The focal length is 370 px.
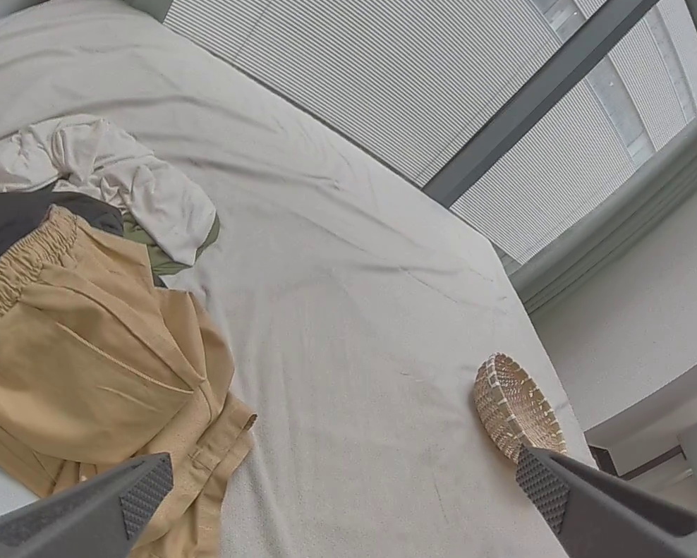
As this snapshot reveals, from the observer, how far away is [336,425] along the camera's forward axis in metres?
0.480

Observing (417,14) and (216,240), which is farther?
(417,14)

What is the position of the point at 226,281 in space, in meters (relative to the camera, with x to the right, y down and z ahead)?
(-0.176, 0.004, 0.511)

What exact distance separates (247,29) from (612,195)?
187.1 cm

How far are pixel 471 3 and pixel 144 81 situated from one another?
1.164m

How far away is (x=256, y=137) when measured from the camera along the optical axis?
2.782ft

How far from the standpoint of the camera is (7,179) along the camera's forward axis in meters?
0.298

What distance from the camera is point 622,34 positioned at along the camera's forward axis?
3.612 feet

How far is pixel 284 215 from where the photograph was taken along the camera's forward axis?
0.706 meters

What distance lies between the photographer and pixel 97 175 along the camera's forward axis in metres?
0.401

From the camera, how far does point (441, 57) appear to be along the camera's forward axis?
49.64 inches

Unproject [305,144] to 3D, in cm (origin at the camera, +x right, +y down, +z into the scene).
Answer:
(-12.6, -39.6, 103.2)

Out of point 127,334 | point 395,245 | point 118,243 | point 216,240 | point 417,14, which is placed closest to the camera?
point 127,334

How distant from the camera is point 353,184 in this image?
1.067 meters

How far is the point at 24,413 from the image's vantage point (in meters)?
0.196

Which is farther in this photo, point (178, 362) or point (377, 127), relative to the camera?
point (377, 127)

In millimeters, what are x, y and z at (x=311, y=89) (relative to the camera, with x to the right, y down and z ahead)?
(-137, -718, 1289)

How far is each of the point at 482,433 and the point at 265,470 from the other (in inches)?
18.87

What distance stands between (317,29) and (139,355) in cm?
129.2

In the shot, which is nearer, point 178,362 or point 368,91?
point 178,362

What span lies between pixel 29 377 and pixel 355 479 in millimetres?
386

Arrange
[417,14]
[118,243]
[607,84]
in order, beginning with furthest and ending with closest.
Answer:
[607,84] > [417,14] > [118,243]

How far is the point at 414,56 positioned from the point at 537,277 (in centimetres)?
133.5
